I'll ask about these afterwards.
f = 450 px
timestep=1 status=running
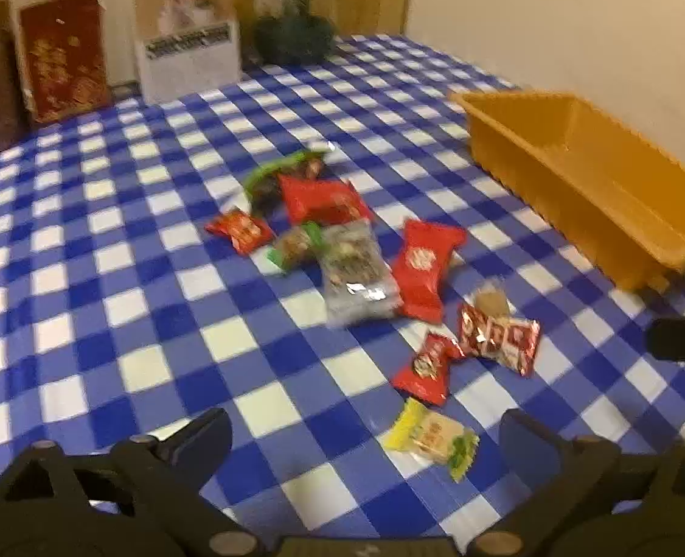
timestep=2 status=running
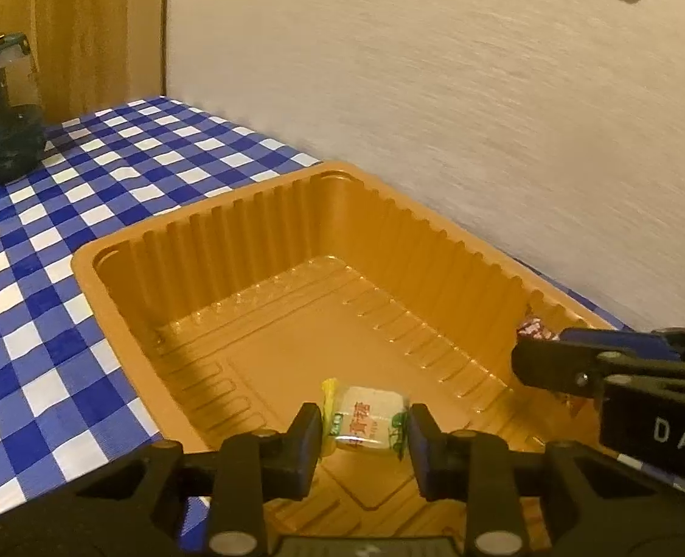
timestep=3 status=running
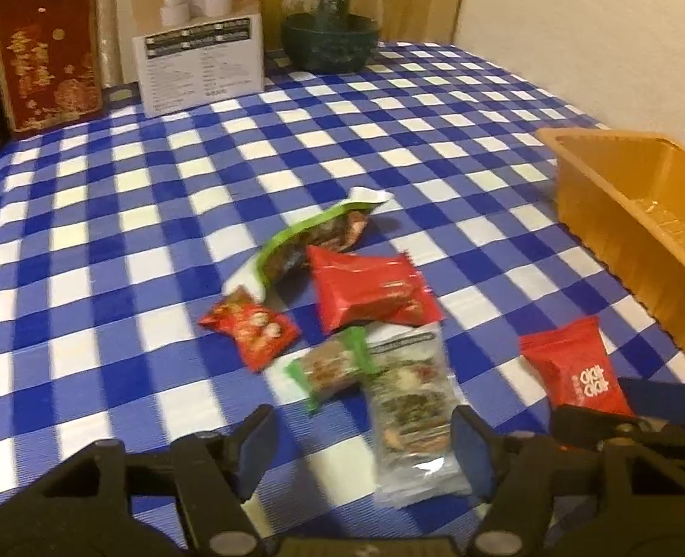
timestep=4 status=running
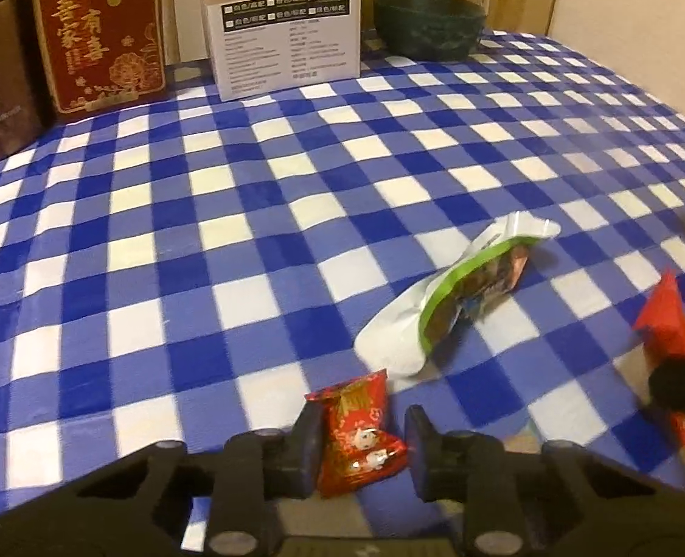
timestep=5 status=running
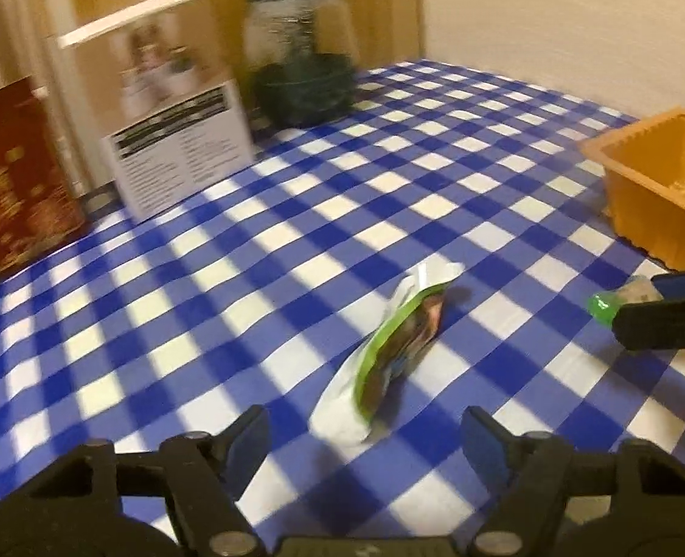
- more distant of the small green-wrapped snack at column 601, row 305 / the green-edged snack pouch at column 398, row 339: green-edged snack pouch
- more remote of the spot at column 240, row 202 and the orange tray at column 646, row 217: spot at column 240, row 202
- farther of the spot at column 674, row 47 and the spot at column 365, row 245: spot at column 674, row 47
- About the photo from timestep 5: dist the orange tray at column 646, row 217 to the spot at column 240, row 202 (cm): 32
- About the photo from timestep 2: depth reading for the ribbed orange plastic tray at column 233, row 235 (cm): 29
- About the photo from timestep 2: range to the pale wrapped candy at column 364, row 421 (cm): 15
